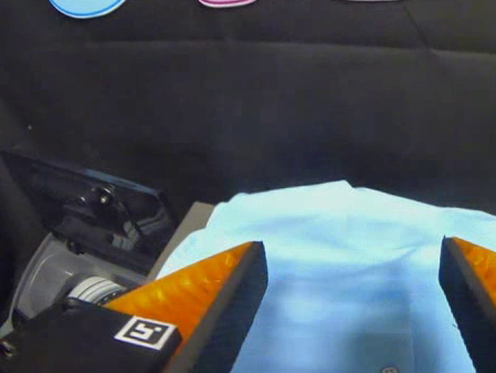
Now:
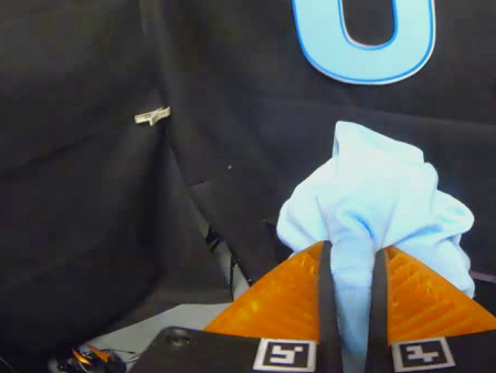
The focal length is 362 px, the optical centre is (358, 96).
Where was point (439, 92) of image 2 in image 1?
[155, 15]
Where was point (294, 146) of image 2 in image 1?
[62, 91]
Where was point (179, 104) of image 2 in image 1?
out of view
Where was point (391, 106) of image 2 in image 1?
[114, 38]
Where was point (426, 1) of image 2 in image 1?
out of view
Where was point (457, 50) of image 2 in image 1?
out of view
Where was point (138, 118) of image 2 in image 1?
out of view
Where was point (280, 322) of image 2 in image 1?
on the gripper
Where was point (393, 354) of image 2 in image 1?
on the gripper
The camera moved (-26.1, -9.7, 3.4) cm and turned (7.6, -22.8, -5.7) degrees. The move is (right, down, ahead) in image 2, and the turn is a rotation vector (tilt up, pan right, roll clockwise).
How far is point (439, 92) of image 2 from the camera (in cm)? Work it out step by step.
In image 1: (155, 15)
Lens distortion: too large to triangulate
Estimated depth ≈ 63.9 cm
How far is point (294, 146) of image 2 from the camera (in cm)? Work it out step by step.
In image 1: (62, 91)
Lens distortion: too large to triangulate
Estimated depth ≈ 84.5 cm
